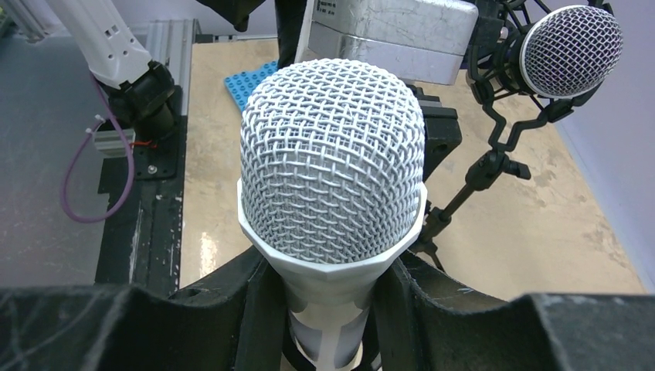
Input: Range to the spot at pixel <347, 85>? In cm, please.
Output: ~6.9 centimetres.
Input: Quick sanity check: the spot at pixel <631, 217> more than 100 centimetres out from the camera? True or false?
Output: False.
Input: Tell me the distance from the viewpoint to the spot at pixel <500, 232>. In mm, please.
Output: ~546 millimetres.
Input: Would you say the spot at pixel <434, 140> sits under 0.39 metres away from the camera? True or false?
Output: True.
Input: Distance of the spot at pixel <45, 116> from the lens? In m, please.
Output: ~0.578 metres.
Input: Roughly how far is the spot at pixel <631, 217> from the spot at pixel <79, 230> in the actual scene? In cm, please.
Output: ~89.1 centimetres.
